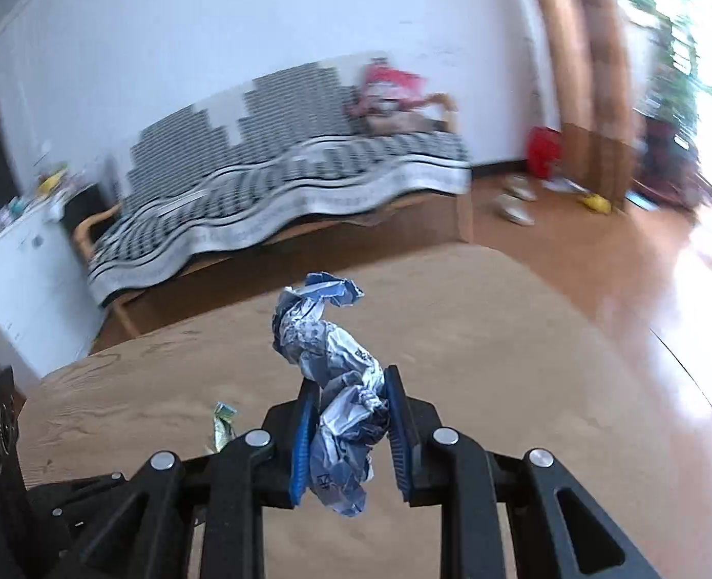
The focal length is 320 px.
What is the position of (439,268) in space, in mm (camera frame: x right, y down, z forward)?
(126, -33, 465)

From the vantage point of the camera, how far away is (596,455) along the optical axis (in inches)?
7.50

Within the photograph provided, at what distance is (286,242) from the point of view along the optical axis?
1693 mm

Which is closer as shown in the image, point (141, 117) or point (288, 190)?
point (288, 190)

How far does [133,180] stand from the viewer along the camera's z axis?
1.29 m

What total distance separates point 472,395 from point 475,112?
1952 millimetres

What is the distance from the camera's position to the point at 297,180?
1011 mm

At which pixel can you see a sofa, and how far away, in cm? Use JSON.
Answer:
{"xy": [273, 191], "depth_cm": 101.2}

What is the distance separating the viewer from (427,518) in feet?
0.65

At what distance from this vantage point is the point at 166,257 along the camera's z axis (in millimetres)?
1010

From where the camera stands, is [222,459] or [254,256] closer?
[222,459]

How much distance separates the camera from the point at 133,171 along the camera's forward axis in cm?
128.5

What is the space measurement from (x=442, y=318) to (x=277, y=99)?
4.711ft

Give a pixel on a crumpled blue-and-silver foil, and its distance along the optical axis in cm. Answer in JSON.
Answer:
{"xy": [337, 377], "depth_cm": 9.9}

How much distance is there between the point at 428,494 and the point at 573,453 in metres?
0.24

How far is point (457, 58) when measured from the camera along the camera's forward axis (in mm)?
1453

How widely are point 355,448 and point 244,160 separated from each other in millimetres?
1530

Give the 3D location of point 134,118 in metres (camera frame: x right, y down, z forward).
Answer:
(-1.226, -0.976, 1.234)

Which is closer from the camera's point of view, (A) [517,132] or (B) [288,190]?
(B) [288,190]
